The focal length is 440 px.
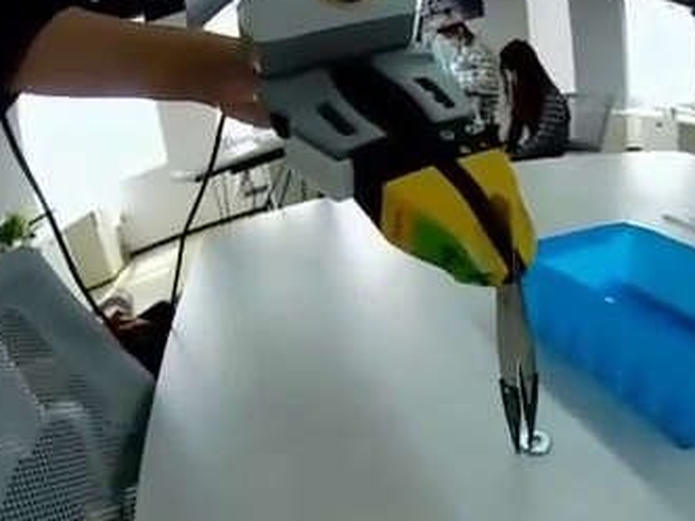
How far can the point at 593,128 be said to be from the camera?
6.777ft

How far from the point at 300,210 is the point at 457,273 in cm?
64.6

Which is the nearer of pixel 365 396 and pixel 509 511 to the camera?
pixel 509 511

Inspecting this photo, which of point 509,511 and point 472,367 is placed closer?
point 509,511

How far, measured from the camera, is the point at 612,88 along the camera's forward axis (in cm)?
363.9

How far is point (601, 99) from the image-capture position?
6.728ft

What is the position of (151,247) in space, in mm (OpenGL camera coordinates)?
(-2069, 227, -4365)

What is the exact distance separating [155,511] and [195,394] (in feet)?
0.341

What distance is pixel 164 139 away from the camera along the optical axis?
13.451 ft

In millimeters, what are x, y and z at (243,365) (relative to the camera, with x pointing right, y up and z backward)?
(-77, -72, -312)

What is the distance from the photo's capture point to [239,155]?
0.857 meters

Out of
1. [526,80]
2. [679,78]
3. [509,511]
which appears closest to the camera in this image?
[509,511]

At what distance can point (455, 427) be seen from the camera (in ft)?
0.666

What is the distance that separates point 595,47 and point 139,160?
4499 millimetres

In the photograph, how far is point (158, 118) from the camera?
4021 mm

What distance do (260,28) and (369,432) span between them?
19.8 centimetres

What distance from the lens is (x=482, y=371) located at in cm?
24.2

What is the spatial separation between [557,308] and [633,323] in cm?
6.1

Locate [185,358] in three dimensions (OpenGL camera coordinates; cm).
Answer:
(-13.7, -7.3, -34.5)

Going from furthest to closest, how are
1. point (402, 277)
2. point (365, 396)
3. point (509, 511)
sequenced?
1. point (402, 277)
2. point (365, 396)
3. point (509, 511)

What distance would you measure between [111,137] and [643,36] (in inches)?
217.55

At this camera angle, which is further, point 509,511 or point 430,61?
point 430,61

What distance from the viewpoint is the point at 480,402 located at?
21.6cm
